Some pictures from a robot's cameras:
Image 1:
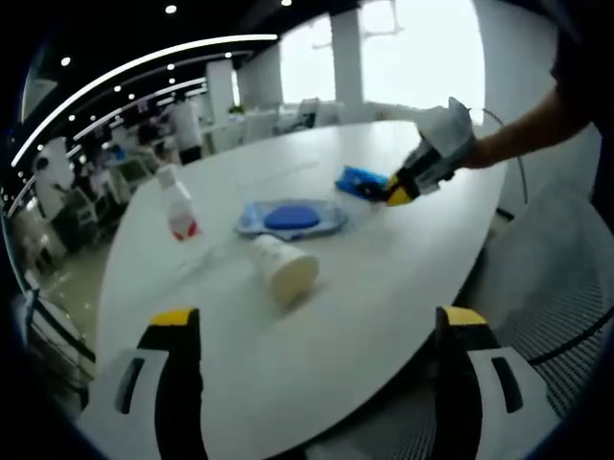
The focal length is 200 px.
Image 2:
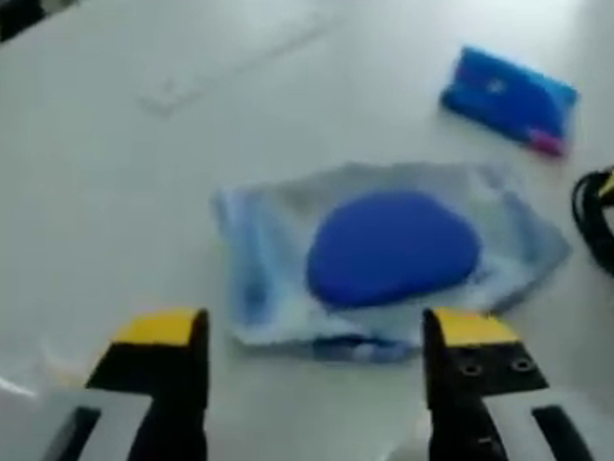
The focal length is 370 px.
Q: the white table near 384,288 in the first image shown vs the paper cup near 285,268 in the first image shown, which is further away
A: white table
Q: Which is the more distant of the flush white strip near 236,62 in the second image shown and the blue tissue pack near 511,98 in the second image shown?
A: flush white strip
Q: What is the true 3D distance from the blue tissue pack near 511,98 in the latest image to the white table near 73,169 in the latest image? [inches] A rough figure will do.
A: 16
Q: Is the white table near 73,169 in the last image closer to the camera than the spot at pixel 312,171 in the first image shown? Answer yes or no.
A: Yes
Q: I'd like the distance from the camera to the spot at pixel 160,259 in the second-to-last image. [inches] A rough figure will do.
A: 13
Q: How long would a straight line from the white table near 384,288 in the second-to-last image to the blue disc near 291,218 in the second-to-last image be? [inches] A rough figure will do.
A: 8
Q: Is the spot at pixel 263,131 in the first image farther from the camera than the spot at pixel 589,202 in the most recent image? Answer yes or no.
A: Yes
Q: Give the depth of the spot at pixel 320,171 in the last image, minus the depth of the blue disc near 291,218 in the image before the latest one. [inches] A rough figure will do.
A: -4
